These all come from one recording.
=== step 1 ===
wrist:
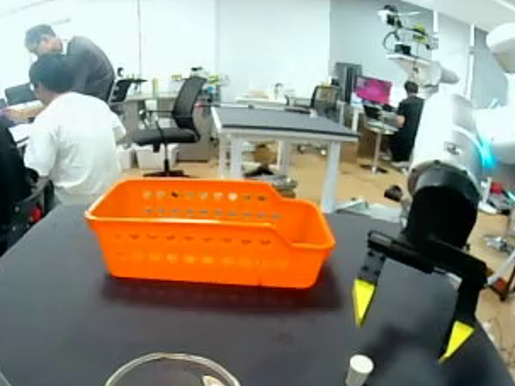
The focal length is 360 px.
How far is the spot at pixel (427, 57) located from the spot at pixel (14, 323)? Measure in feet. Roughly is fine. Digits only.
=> 8
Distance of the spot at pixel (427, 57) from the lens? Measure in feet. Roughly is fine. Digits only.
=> 7
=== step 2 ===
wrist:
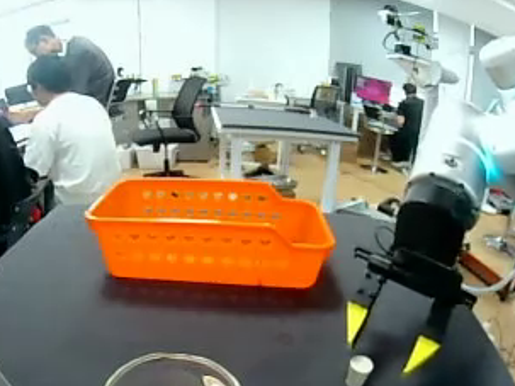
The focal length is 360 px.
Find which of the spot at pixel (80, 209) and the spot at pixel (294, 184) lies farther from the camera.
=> spot at pixel (294, 184)
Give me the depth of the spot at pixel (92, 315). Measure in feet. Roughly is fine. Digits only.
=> 1
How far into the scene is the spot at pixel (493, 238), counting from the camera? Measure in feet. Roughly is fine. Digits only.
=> 9
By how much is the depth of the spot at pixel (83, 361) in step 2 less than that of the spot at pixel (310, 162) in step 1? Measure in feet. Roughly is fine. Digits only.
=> 13
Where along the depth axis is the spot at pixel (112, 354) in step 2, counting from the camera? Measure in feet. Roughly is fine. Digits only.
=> 1
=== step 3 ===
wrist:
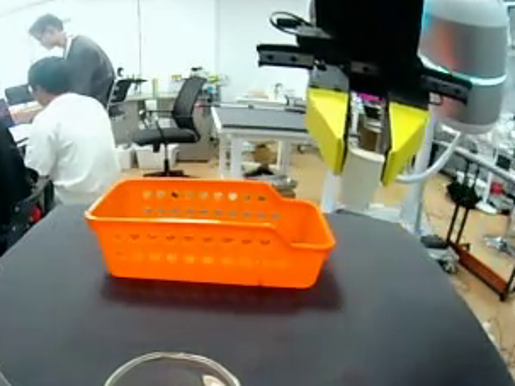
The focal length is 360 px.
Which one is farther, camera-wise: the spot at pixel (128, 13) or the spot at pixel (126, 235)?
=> spot at pixel (128, 13)
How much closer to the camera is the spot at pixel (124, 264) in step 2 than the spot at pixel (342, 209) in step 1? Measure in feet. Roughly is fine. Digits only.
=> 7
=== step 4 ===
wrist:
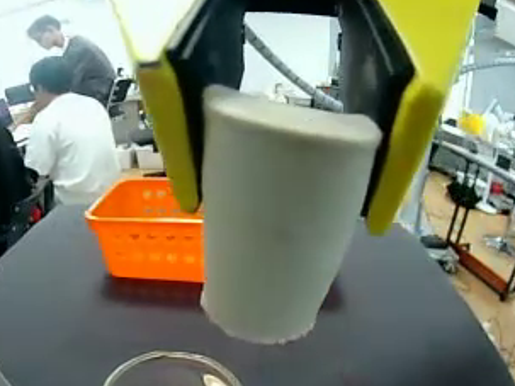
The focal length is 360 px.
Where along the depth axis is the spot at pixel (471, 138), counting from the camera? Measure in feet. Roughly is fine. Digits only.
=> 13
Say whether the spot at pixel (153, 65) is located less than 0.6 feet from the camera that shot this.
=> yes
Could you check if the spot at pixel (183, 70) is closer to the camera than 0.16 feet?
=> no
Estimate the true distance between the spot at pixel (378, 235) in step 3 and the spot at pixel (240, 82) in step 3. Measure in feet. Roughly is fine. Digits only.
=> 15
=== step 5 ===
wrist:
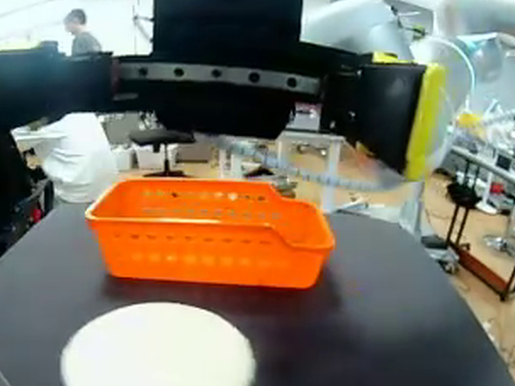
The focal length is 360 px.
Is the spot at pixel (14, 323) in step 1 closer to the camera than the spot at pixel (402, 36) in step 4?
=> no
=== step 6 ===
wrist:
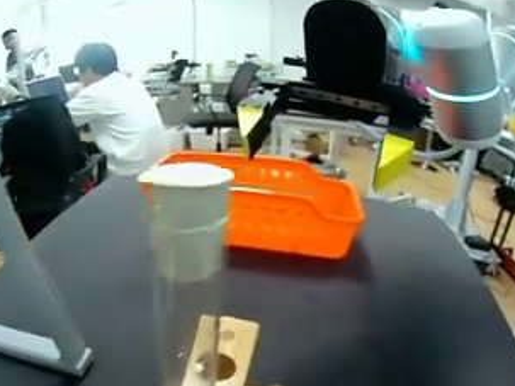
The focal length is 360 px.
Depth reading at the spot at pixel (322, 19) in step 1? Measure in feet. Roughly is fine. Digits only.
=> 16
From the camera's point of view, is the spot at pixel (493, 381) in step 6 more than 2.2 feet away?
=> no
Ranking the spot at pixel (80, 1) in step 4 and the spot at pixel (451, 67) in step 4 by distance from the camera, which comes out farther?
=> spot at pixel (80, 1) in step 4
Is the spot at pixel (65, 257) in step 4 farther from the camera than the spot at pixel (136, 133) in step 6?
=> no
